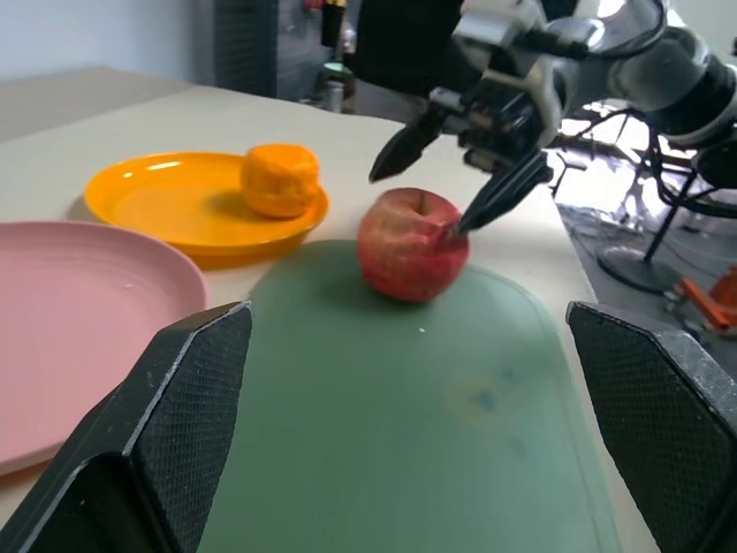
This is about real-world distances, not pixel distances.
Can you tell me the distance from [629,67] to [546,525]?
0.30 m

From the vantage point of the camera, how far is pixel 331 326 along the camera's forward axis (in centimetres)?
28.1

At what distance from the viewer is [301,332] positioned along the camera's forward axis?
27.2 cm

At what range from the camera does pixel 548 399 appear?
25.6 cm

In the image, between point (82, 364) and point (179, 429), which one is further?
point (82, 364)

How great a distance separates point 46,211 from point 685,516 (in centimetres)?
42.3

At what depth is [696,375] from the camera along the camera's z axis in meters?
0.07

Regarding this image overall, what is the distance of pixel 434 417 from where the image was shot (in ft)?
0.77

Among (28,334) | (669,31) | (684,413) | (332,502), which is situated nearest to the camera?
(684,413)

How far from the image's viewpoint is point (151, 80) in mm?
779

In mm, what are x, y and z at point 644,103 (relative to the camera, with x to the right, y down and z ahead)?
(202, -129, 330)

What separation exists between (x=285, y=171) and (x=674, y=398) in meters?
0.34

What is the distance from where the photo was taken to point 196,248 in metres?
0.32

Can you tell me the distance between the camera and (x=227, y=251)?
0.33 meters

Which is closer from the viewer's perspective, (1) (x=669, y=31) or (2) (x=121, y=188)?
(1) (x=669, y=31)

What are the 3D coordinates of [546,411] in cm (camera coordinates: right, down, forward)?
(9.7, 7.3, 24.8)

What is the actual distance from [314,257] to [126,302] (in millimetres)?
136

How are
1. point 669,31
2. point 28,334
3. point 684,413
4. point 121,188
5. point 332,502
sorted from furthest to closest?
point 121,188, point 669,31, point 28,334, point 332,502, point 684,413

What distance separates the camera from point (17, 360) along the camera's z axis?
220mm

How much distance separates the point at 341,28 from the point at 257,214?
3.510ft

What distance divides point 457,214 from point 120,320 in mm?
211

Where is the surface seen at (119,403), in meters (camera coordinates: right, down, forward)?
(-0.034, 0.017, 0.061)

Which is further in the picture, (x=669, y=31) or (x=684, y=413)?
(x=669, y=31)
